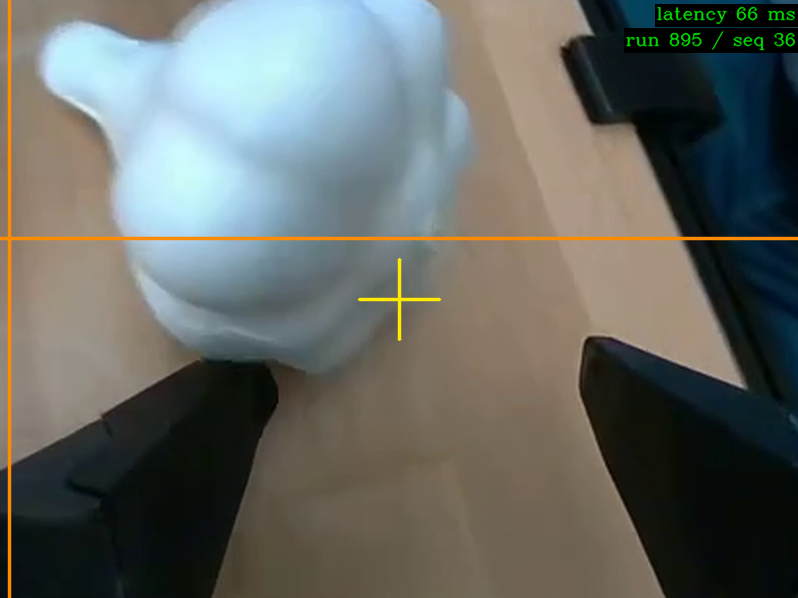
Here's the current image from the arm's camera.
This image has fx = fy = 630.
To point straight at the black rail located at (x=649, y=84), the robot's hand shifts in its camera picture up.
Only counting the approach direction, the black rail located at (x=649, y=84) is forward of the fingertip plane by 8.1 cm.
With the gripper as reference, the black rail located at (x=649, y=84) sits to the right.
